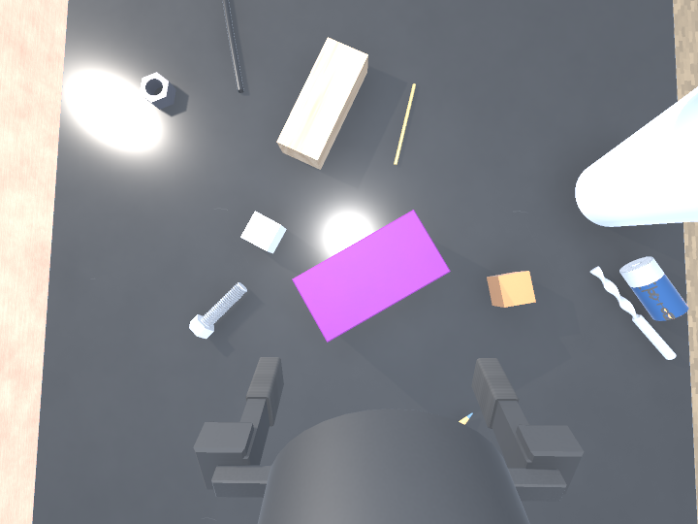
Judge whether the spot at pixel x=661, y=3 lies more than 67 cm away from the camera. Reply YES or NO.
NO
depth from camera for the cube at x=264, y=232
30.1 cm
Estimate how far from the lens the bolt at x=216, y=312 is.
31.0 cm
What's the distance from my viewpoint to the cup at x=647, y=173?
23.1 cm
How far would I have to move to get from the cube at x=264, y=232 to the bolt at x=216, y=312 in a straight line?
8.4 cm
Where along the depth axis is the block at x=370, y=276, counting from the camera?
25.8 cm
